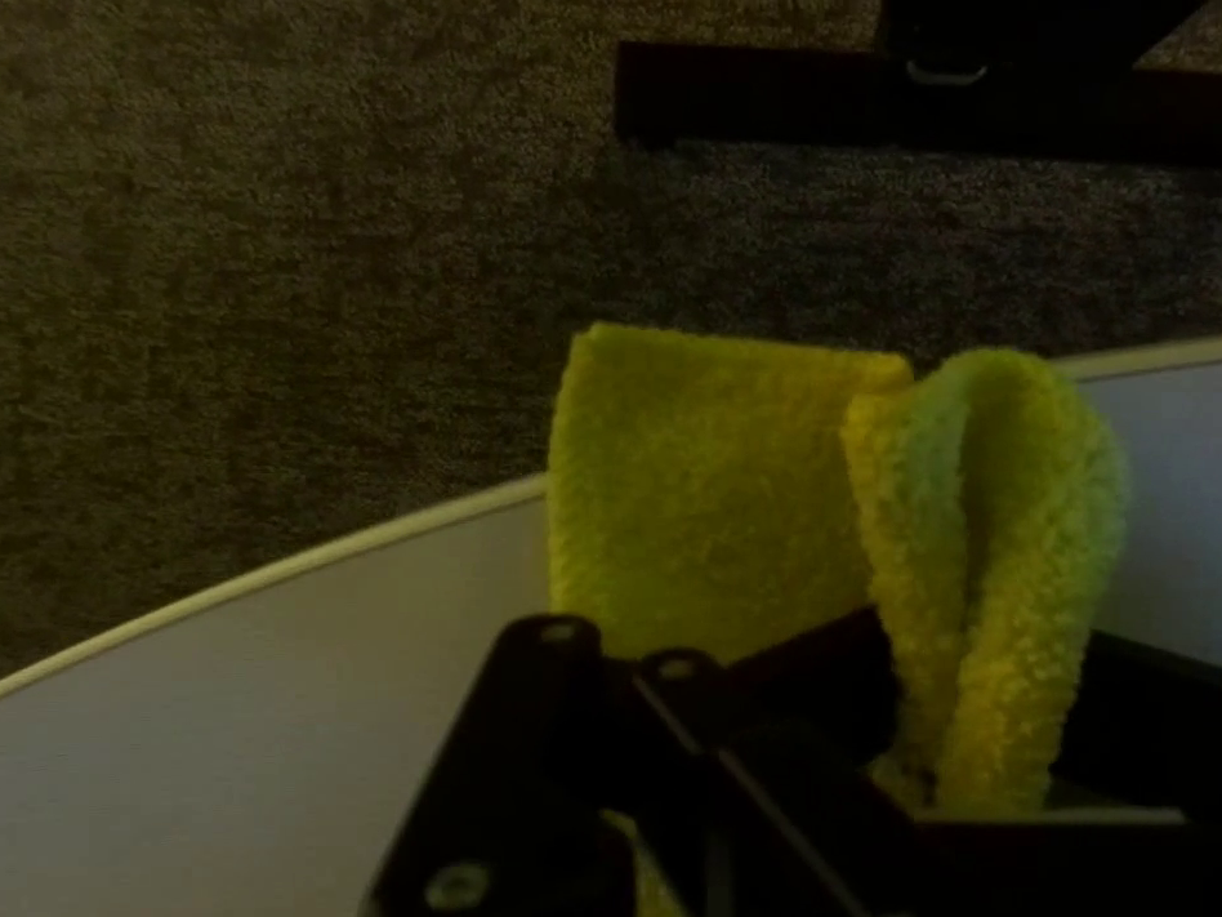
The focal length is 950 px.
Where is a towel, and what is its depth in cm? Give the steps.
Position in the image: (792, 485)
Edges: (549, 555), (1101, 591)
Apparent size = sqrt((1101 - 549)^2 + (591 - 555)^2) = 553 px
Real size ≈ 8.2 cm
Distance = focal length * real size / apparent size = 950 * 8.2 / 553 = 14.1 cm
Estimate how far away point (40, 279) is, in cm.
99.8
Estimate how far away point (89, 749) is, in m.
0.17
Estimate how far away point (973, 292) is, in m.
0.90
